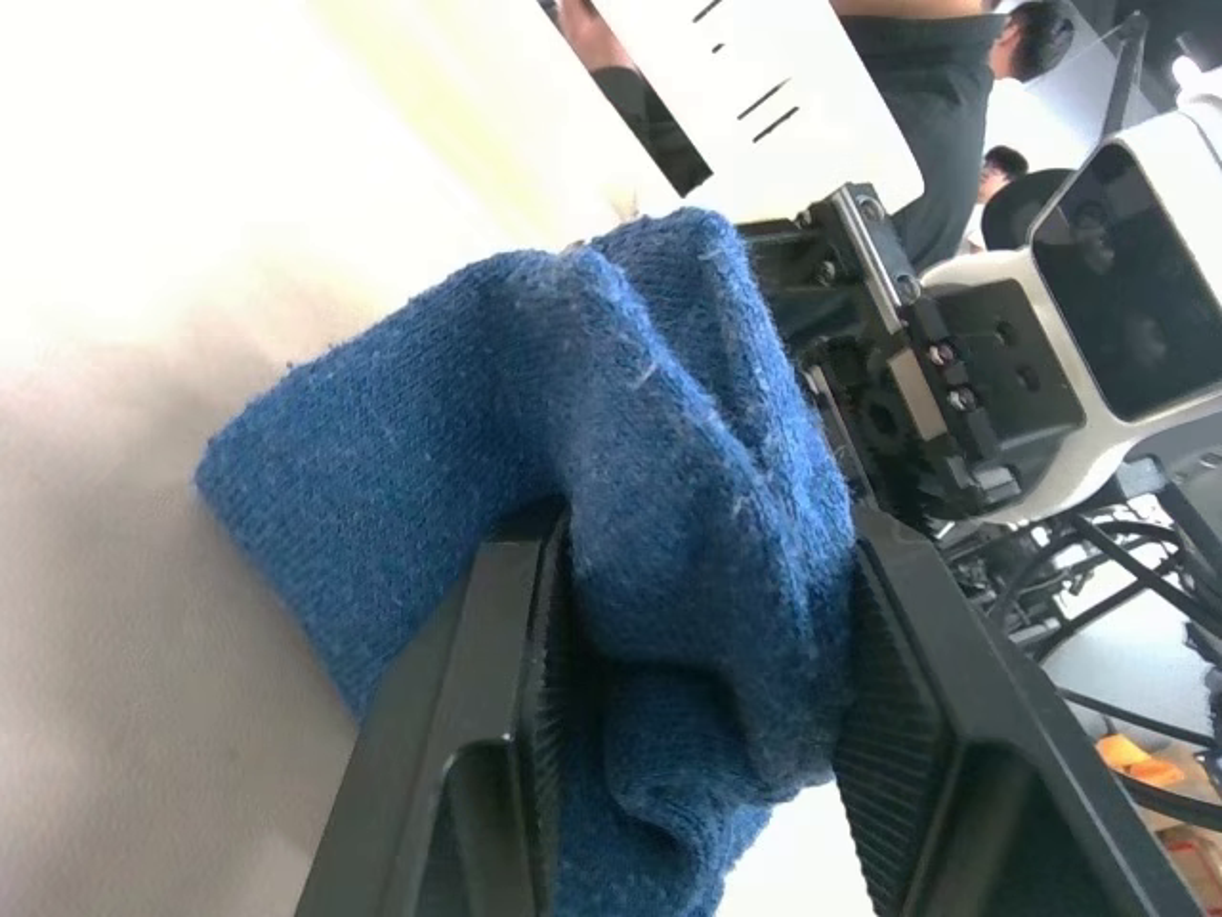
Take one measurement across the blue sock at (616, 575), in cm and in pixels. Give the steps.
True size ≈ 6.7 cm
Endpoints: (420, 295), (776, 803)
Apparent size = √((776 − 420)² + (803 − 295)²) = 620 px
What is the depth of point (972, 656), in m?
0.06
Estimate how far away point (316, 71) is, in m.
0.18
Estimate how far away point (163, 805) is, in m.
0.07
